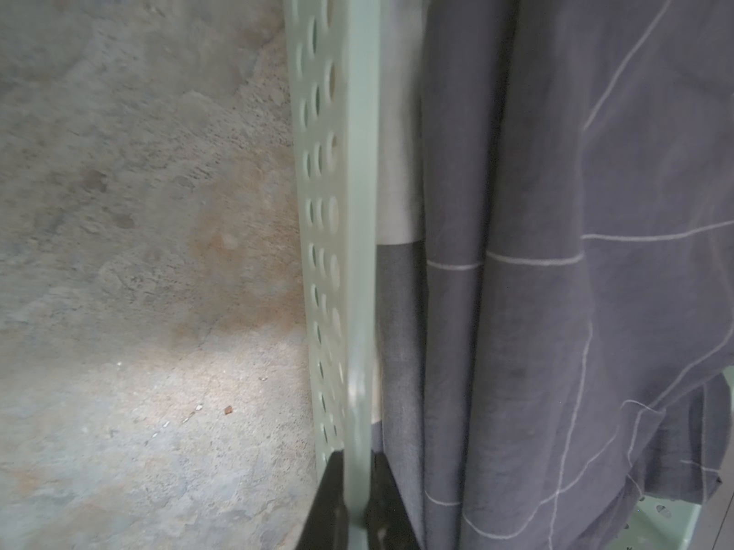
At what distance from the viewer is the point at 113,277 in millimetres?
104

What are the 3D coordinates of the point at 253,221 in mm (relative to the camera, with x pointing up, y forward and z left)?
(19, 120, 44)

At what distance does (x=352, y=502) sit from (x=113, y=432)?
0.324ft

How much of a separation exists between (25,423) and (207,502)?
0.237ft

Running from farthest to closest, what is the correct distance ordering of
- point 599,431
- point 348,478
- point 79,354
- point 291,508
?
point 291,508 → point 599,431 → point 79,354 → point 348,478

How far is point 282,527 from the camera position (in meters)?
0.153

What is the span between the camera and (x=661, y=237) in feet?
0.354

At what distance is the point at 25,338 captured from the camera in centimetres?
9.7

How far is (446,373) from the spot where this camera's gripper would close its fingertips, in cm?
3.7

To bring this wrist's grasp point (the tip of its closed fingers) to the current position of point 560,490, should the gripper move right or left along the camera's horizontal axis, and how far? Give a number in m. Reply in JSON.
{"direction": "right", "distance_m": 0.082}

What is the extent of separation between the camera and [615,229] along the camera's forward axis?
0.104 metres

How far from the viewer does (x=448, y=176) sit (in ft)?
0.289

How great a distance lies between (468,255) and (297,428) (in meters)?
0.110

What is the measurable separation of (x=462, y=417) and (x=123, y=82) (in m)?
0.151

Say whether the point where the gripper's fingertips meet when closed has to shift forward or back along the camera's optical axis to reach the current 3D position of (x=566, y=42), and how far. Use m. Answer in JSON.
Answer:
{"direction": "back", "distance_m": 0.022}

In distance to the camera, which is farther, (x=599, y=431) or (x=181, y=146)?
(x=599, y=431)

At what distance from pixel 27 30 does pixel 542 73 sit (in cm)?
13.6

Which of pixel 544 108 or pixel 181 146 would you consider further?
pixel 181 146

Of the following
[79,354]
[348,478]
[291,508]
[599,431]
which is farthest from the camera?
[291,508]

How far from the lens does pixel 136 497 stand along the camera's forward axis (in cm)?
12.1

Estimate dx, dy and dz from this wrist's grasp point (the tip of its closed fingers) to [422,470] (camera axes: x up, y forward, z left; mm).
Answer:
(-18, 22, -21)

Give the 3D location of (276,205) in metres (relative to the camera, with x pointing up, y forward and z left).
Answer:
(0.026, 0.122, 0.036)

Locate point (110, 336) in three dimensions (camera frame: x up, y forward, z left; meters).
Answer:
(-0.020, 0.107, 0.089)

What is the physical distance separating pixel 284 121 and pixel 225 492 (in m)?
0.150

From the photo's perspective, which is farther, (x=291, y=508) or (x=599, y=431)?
(x=291, y=508)

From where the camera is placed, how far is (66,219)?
0.096m

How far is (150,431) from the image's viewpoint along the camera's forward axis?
11.8cm
